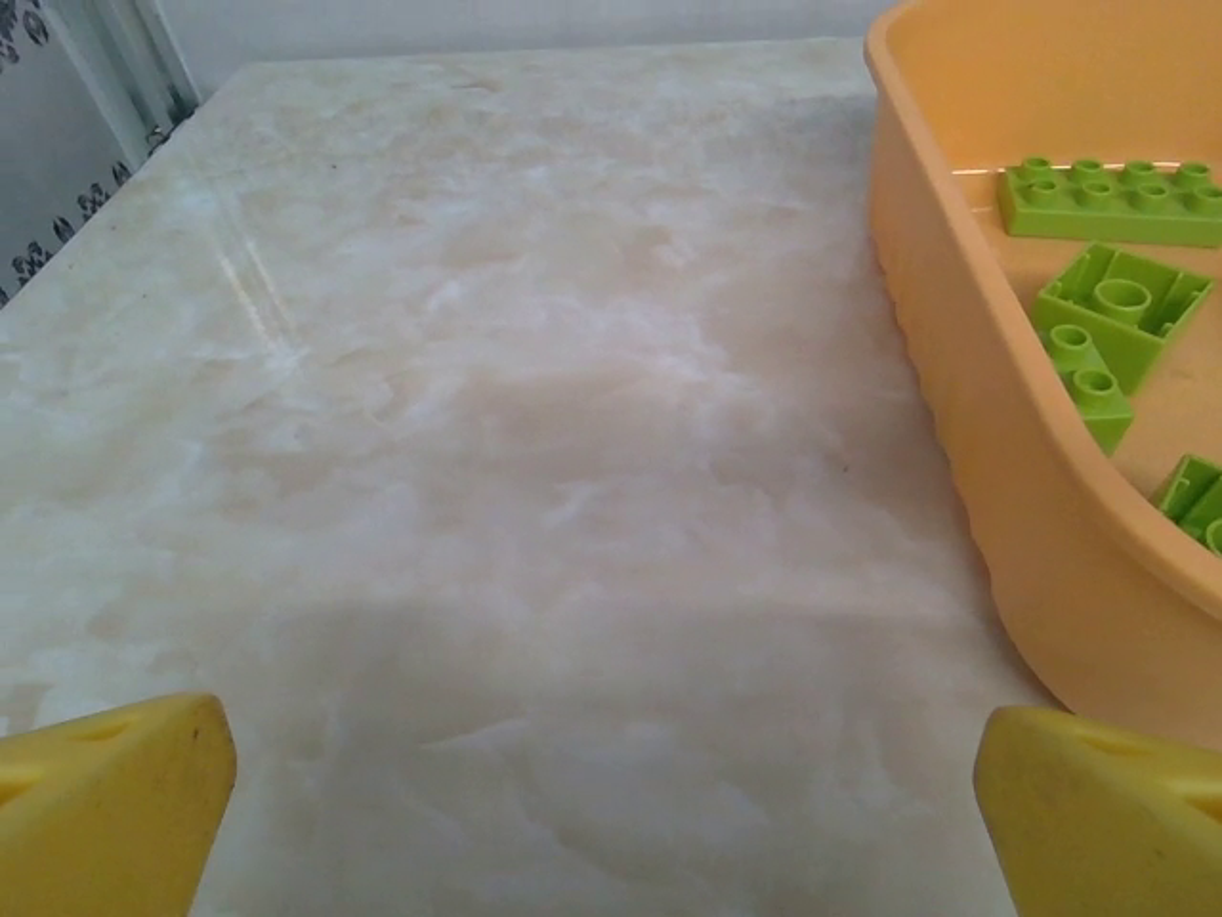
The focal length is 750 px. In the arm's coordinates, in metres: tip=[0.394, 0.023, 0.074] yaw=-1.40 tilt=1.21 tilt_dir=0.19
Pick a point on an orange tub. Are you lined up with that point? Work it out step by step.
Orange tub: pixel (1110, 597)
Where the gripper would land if lowered vertically: (619, 876)
Offset right in the image ≈ 0.077 m
Offset up in the image ≈ 0.025 m
Image right, in the arm's axes = (cos(yaw), sin(yaw)) = (cos(-1.40), sin(-1.40)) = (0.170, -0.985)
Image up, in the arm's axes = (-sin(yaw), cos(yaw)) = (0.985, 0.170)
Move = offset right × image right + offset up × image up = 0.077 × (0.170, -0.985) + 0.025 × (0.985, 0.170) = (0.038, -0.072) m
Goal = tip + move = (0.394, 0.023) + (0.038, -0.072) = (0.432, -0.049) m
Length of the move = √(0.038² + (-0.072)²) = 0.081 m
Lined up (within 0.02 m)? 0.081 ≥ 0.02, so no
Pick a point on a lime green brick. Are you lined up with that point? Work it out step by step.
Lime green brick: pixel (1089, 201)
Where the gripper would land if lowered vertically: (619, 876)
Offset right in the image ≈ 0.156 m
Offset up in the image ≈ 0.190 m
Image right, in the arm's axes = (cos(yaw), sin(yaw)) = (cos(-1.40), sin(-1.40)) = (0.170, -0.985)
Image up, in the arm's axes = (-sin(yaw), cos(yaw)) = (0.985, 0.170)
Move = offset right × image right + offset up × image up = 0.156 × (0.170, -0.985) + 0.190 × (0.985, 0.170) = (0.214, -0.121) m
Goal = tip + move = (0.394, 0.023) + (0.214, -0.121) = (0.608, -0.098) m
Length of the move = √(0.214² + (-0.121)²) = 0.246 m
Lined up (within 0.02 m)? 0.246 ≥ 0.02, so no
